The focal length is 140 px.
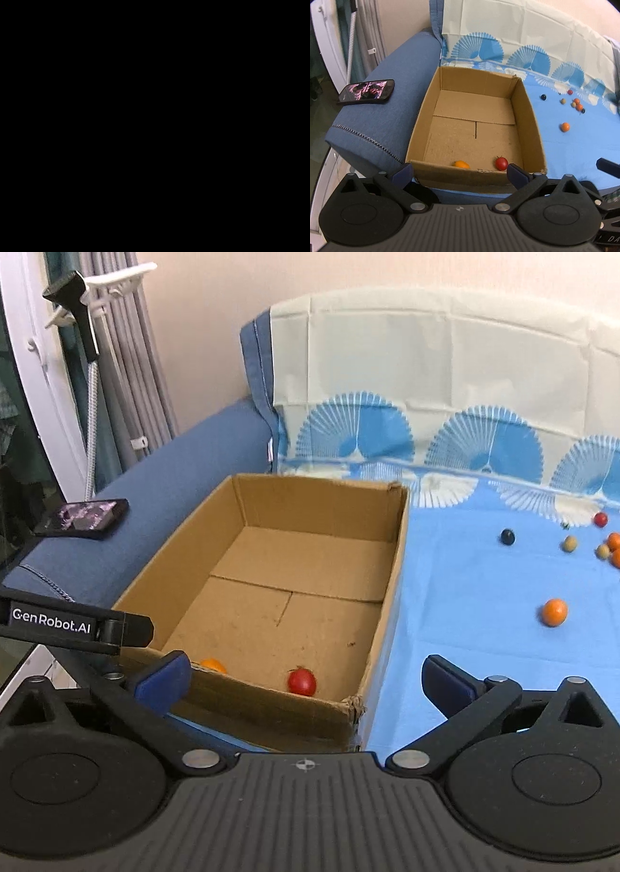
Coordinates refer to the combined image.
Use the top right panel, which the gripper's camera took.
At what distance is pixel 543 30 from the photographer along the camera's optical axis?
1.731 ft

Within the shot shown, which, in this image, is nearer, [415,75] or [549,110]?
[415,75]

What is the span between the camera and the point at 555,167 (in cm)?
38.2

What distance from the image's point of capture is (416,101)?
38.5cm

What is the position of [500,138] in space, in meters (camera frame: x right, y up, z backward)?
(0.115, -0.026, -0.412)

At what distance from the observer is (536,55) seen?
0.627m

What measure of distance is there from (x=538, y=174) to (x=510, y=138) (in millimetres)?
331

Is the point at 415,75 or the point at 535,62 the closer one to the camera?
the point at 415,75

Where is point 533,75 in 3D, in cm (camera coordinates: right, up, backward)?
(39.9, 30.0, -68.3)

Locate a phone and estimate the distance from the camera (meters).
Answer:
(366,92), 0.282 meters

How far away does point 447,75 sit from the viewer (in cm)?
46.5

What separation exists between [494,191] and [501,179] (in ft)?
0.275

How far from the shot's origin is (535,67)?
677 millimetres

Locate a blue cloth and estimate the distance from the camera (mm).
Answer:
[581, 147], 431 mm

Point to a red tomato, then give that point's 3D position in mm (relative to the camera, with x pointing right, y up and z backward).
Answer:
(501, 163), at (99, -82, -338)

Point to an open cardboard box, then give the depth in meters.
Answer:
(531, 116), 0.352 meters

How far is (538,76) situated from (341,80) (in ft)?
4.277

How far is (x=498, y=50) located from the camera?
0.640m

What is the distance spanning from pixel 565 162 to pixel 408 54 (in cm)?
67.4

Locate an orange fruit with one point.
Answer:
[461, 164]

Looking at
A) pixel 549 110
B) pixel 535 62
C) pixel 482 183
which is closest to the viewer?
pixel 482 183

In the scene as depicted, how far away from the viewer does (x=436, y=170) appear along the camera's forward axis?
0.838ft
